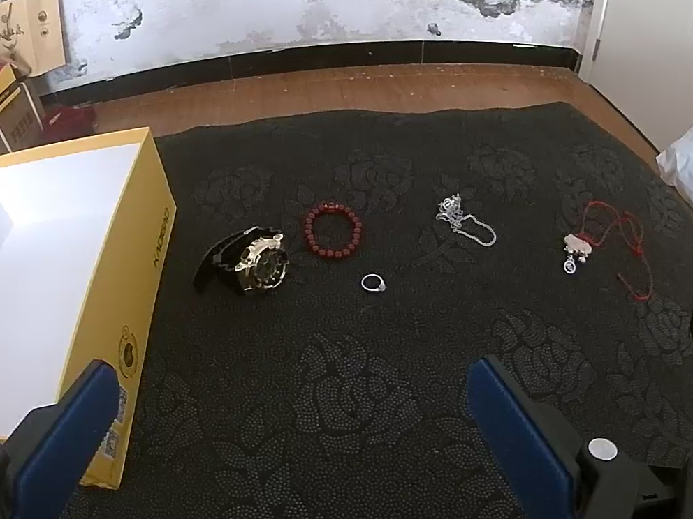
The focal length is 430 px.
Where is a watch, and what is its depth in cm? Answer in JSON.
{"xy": [250, 261], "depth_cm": 35.5}
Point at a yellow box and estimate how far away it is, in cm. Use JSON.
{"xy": [33, 276], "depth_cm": 41.5}
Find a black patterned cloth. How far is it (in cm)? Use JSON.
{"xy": [312, 475], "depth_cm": 26.8}
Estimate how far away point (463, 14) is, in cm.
149.9
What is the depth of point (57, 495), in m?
0.069
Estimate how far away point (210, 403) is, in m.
0.312
